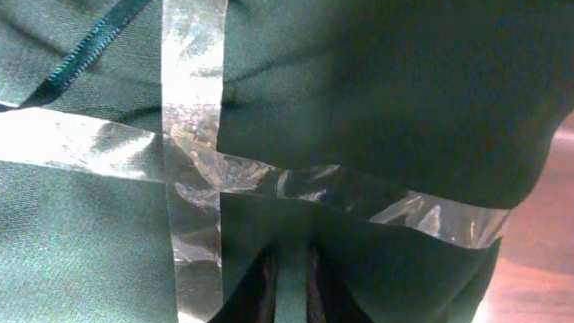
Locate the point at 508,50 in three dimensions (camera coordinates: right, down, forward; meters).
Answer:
(0.063, -0.032, 0.090)

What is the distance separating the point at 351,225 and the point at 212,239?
0.043m

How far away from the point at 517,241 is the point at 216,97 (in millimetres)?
126

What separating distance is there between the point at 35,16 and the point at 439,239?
0.128 m

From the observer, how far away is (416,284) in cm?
10.5

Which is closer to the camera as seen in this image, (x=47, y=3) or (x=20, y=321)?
(x=47, y=3)

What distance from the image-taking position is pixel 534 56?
3.59 inches

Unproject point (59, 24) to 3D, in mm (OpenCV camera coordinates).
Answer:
(-56, -34, 80)

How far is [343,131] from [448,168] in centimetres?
3.5

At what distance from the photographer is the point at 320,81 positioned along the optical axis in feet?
0.292

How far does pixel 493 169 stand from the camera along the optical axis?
0.100 meters

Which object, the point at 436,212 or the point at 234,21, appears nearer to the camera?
the point at 234,21

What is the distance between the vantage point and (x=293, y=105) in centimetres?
9.0

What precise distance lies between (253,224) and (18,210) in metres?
0.066

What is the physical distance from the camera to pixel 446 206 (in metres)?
0.102

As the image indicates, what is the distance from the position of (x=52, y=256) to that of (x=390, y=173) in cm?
10.3

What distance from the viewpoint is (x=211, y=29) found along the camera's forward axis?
0.082 metres

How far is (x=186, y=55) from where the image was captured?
0.275ft

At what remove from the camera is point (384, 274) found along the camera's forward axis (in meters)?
0.103

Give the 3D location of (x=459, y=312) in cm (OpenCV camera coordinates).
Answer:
(6.3, 5.5, 11.8)
